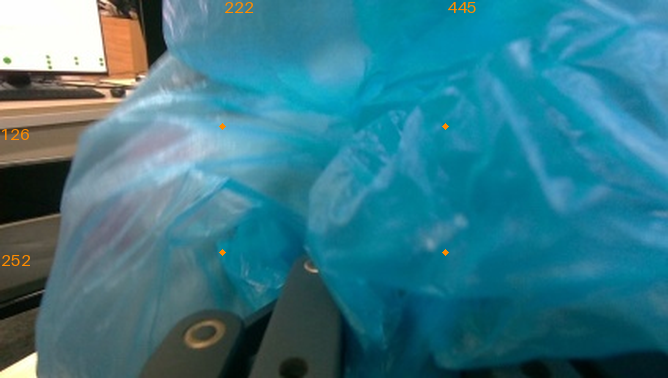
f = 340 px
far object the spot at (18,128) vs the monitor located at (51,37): The monitor located at (51,37)
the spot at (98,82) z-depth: 1.78 meters
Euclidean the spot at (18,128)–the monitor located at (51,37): 0.55 meters
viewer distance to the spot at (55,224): 1.14 meters
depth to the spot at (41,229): 1.11 meters
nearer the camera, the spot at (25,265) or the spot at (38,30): The spot at (25,265)
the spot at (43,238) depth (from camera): 1.06 meters
